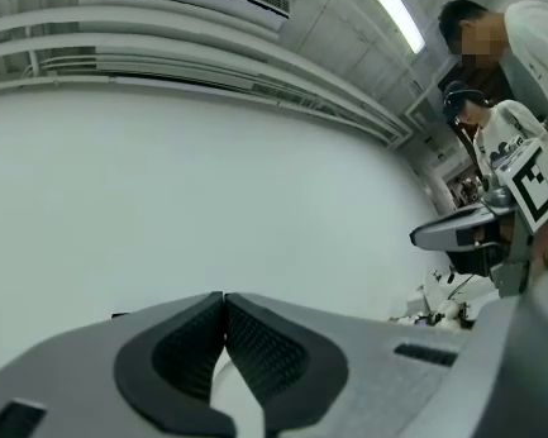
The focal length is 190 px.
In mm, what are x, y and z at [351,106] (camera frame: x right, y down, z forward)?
(1016, -1345, 2163)

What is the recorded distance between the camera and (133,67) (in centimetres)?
88.8

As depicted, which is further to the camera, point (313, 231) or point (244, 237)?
point (313, 231)

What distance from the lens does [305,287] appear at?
95.3 cm

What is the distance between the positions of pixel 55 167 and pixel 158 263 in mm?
713

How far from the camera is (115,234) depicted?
58.7 centimetres

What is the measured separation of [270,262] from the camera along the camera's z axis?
0.915 m

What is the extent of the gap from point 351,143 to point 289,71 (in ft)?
4.192

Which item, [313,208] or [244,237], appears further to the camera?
[313,208]

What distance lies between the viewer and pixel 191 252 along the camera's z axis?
73.7 cm

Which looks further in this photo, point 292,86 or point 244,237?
point 292,86

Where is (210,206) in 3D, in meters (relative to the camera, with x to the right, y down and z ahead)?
(-0.303, -0.057, 0.886)

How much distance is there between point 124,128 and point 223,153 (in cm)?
62.6

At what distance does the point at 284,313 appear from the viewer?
0.090m

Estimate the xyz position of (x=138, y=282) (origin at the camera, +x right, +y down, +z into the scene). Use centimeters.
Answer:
(-47.8, 24.9, 57.1)

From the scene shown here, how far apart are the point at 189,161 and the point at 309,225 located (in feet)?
2.615

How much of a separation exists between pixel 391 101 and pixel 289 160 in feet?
9.729

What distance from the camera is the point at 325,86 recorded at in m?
1.847

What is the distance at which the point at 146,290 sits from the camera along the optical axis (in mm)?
575

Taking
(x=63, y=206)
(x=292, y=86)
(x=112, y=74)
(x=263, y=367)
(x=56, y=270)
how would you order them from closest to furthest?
(x=263, y=367), (x=56, y=270), (x=63, y=206), (x=112, y=74), (x=292, y=86)

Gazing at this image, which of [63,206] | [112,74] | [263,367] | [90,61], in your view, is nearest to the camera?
[263,367]

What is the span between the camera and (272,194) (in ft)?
3.774

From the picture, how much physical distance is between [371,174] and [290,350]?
8.162ft
